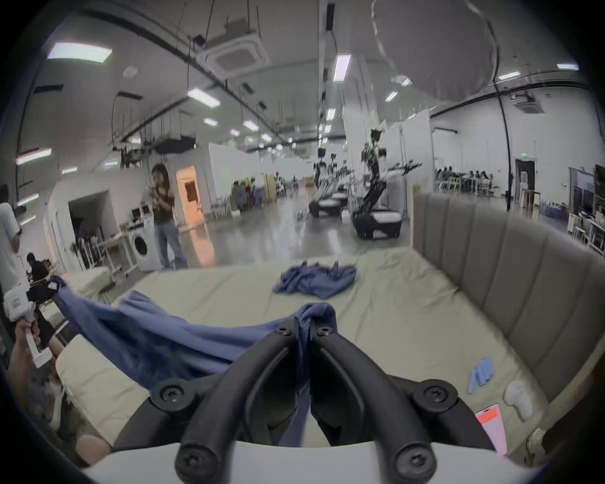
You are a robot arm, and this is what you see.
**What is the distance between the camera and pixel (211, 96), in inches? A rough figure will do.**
128 in

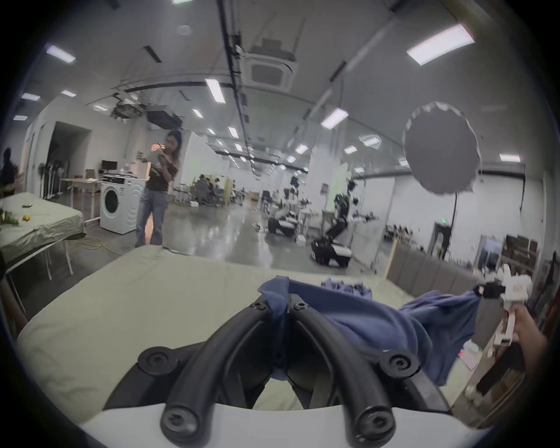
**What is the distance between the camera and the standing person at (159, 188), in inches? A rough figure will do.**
55 in

